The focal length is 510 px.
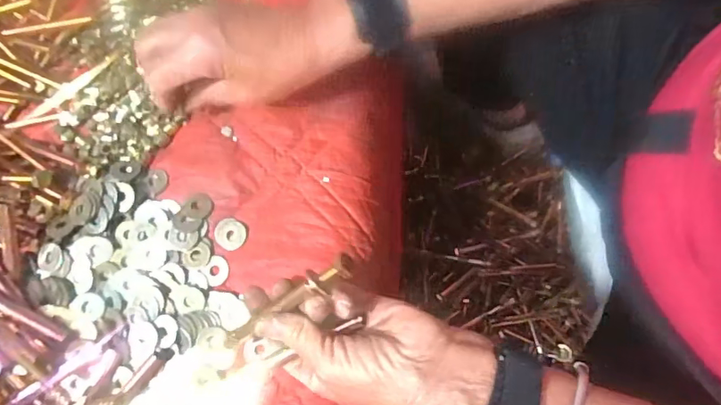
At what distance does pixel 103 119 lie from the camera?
0.429m

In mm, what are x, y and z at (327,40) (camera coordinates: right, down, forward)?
(-22, -107, 342)

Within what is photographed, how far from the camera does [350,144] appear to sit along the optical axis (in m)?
0.400

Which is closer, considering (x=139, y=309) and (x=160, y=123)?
(x=139, y=309)

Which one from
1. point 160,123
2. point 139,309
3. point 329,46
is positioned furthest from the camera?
point 160,123

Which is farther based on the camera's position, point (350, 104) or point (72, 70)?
point (72, 70)

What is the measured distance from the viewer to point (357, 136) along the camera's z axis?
403 mm

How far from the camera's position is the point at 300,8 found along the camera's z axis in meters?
0.355

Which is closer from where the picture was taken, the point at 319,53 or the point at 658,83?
the point at 319,53

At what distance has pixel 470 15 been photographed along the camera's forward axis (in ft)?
1.107

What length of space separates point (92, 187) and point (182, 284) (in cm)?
10.6

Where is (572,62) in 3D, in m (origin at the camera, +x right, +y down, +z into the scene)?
(0.182, -0.120, 0.432)

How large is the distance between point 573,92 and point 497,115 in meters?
0.322

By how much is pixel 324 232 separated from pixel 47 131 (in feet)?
0.860

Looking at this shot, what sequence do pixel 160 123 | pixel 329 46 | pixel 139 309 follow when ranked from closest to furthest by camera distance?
1. pixel 329 46
2. pixel 139 309
3. pixel 160 123

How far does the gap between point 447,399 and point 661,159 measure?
0.211m

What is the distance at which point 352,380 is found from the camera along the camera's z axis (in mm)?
286

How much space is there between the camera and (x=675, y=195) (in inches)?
12.45

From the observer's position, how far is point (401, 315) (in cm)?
30.7

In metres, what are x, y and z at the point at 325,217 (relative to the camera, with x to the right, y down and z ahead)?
(-0.026, 0.011, 0.381)

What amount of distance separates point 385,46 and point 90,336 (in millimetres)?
295

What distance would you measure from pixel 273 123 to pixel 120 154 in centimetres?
12.8

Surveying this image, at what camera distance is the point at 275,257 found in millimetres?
380
